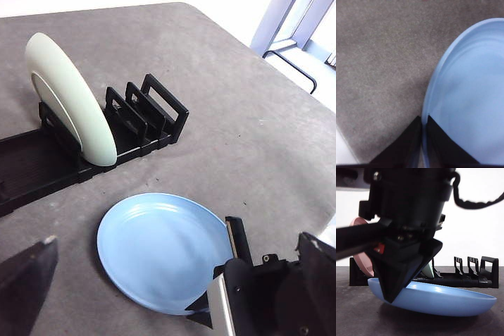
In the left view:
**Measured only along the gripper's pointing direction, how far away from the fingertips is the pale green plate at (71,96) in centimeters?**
27 centimetres.

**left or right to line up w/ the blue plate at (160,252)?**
Left.

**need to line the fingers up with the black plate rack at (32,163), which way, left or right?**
Left.

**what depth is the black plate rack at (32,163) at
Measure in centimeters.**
49 centimetres.

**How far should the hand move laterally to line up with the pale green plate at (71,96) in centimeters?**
12 centimetres to the left.

